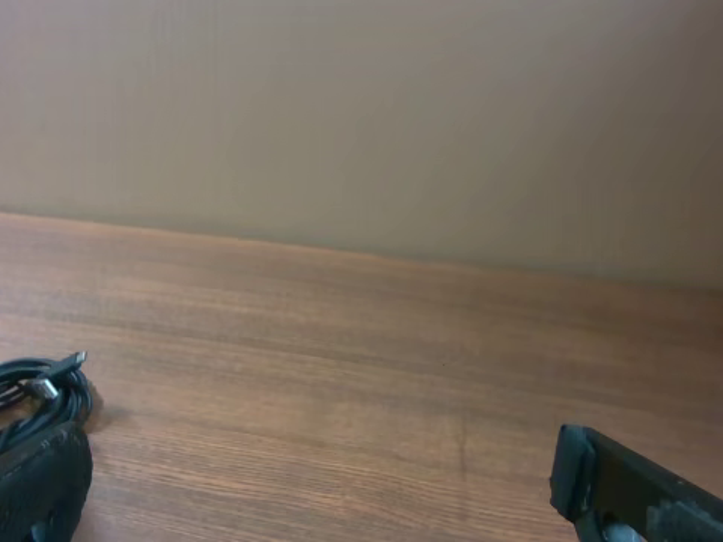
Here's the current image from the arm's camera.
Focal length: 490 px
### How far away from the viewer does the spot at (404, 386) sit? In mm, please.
approximately 403 mm

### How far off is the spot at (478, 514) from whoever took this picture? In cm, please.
approximately 30 cm

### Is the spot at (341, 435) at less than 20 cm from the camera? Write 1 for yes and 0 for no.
0

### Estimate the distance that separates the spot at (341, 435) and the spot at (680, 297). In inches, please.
approximately 19 in

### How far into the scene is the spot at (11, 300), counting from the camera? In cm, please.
approximately 45 cm

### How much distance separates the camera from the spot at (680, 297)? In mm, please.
approximately 613 mm

